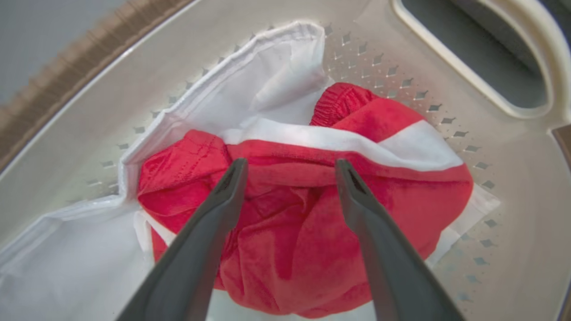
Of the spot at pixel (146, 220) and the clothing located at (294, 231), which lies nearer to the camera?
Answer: The clothing located at (294, 231)
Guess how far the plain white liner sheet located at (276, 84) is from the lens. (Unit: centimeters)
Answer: 16.7 cm
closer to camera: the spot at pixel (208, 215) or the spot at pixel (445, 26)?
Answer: The spot at pixel (208, 215)
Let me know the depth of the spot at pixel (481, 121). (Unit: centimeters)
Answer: 12.5 cm
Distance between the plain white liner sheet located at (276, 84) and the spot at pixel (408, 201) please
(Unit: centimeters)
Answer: 11.9 cm
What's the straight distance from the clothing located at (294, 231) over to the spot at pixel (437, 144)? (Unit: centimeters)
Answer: 9.2 cm
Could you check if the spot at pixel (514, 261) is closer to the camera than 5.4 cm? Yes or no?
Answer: No
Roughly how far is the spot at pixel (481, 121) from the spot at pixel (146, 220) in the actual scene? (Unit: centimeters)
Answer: 21.8 cm
